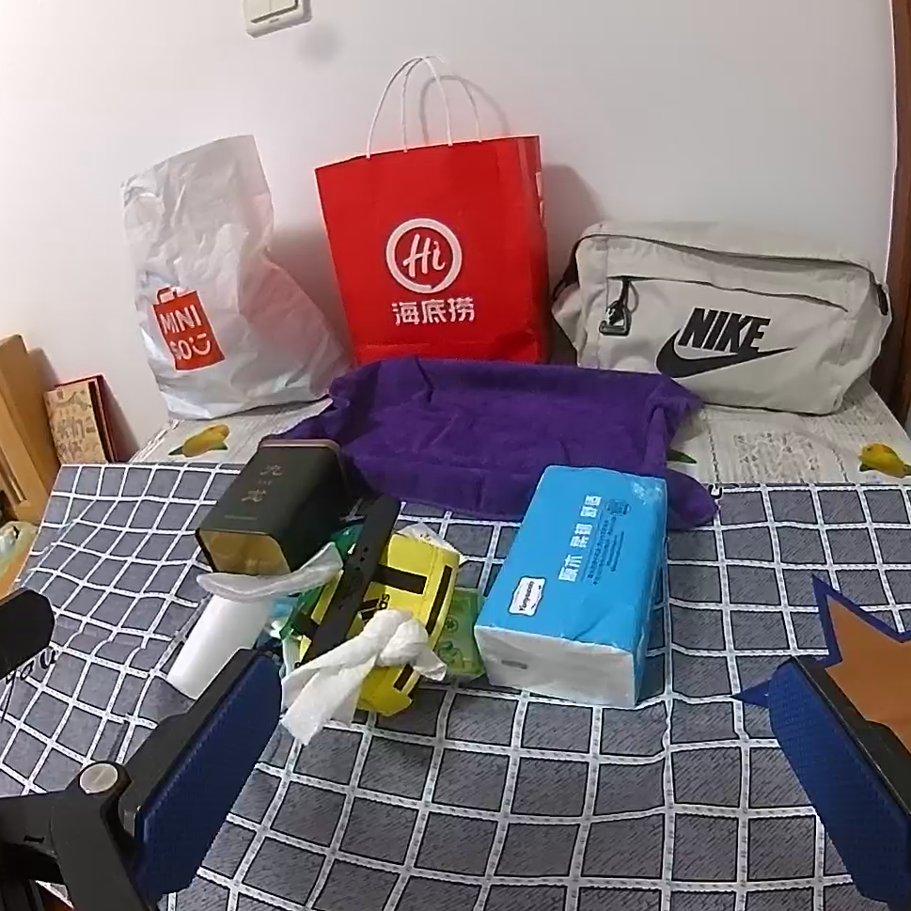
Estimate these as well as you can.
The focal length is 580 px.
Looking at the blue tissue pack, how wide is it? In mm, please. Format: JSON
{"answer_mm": 92}

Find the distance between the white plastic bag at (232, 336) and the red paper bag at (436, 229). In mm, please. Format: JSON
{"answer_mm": 251}

